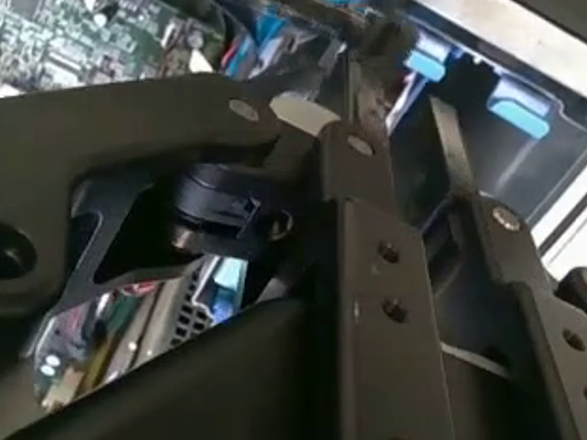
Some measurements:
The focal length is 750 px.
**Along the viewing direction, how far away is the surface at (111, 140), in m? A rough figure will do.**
0.09 m.

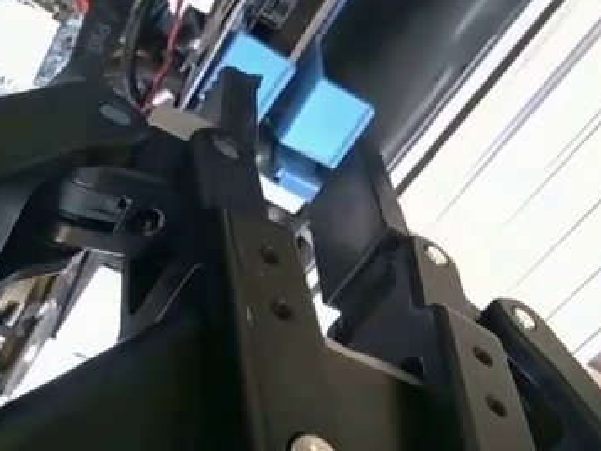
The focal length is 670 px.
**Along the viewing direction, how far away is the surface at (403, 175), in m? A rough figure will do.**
0.22 m.

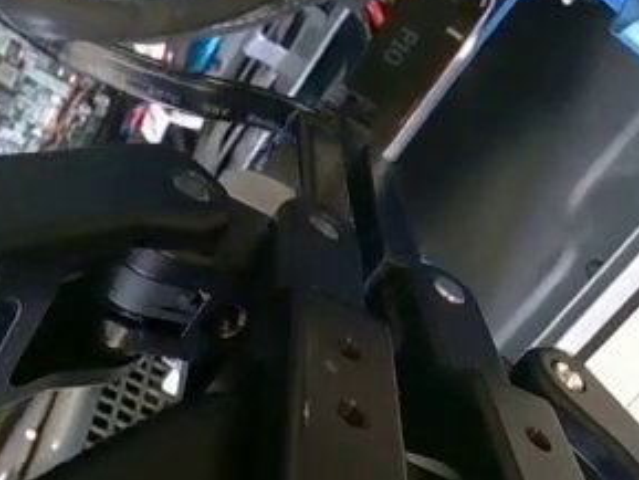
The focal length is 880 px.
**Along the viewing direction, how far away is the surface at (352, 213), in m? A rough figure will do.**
0.14 m.

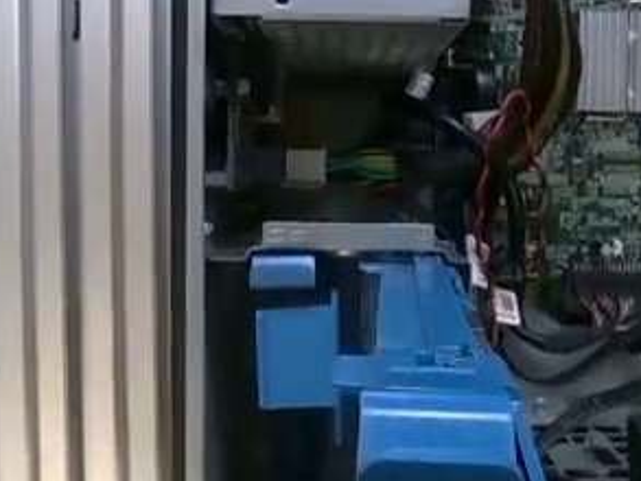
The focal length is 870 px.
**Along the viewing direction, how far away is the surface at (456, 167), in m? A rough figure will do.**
0.30 m.

